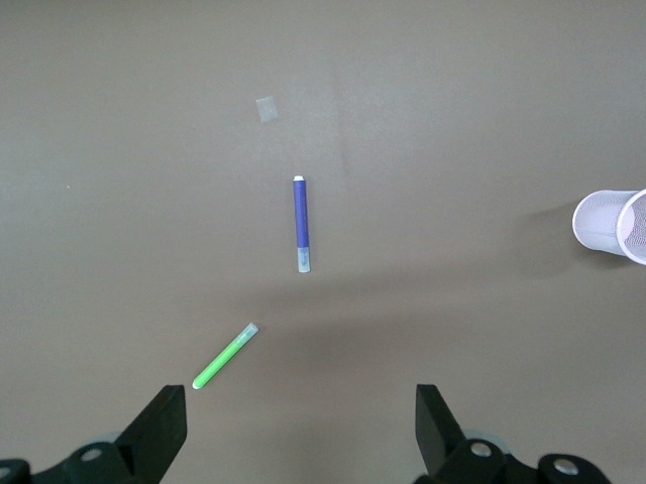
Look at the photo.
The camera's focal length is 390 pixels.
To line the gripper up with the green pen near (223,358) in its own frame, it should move 14 cm to the left and 14 cm down.
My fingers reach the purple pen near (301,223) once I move 2 cm to the left, 6 cm up and 38 cm forward.
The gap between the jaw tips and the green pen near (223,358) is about 44 cm.
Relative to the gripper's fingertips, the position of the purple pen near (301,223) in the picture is higher.
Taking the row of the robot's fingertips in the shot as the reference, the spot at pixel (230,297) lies above it.
